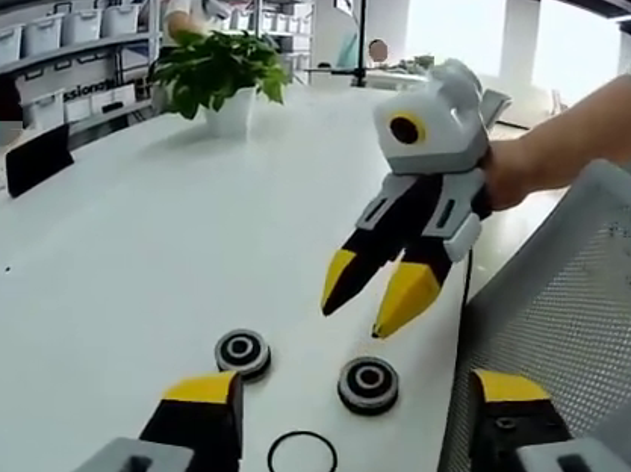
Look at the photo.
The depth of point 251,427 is 192 mm.
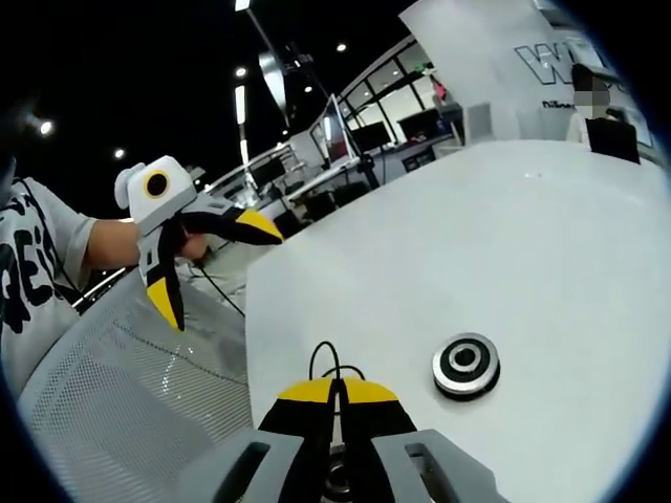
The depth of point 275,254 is 530 mm.
